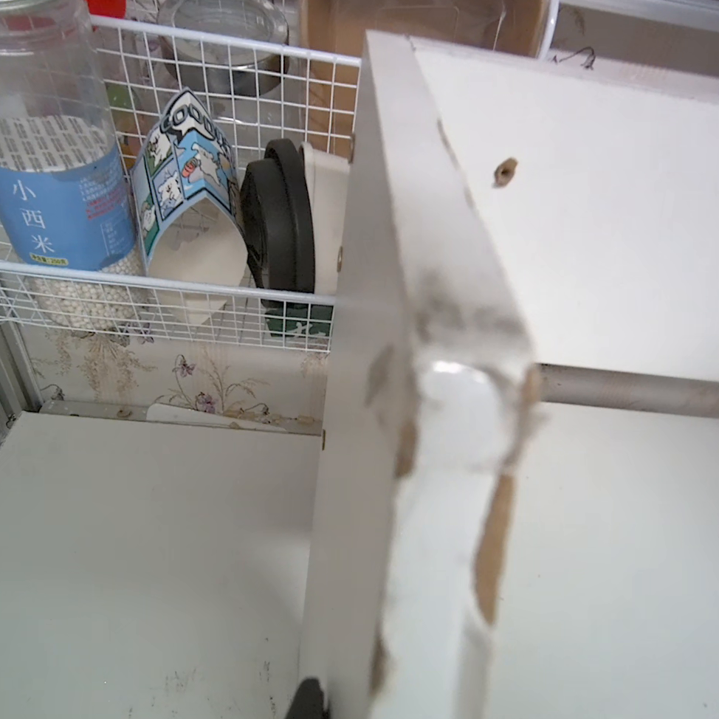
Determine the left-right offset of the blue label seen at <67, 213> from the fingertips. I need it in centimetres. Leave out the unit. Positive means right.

-13.5

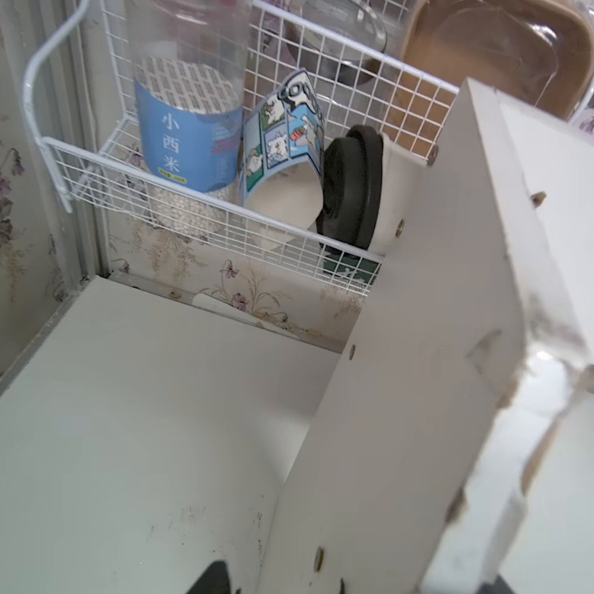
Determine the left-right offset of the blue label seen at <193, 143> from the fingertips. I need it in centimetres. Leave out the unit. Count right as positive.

-9.0

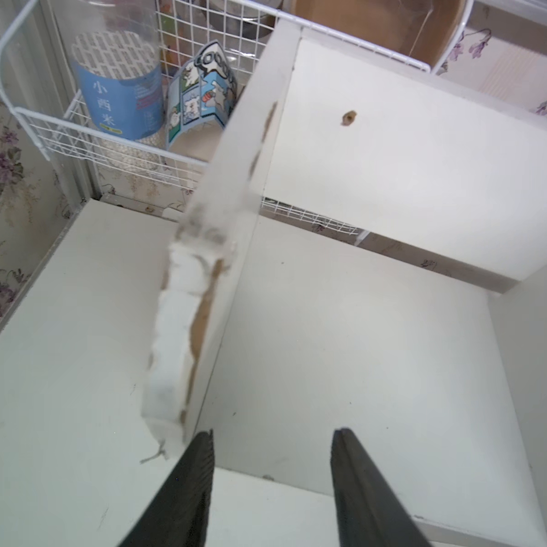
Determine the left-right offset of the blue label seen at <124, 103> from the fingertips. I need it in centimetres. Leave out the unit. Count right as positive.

-10.9

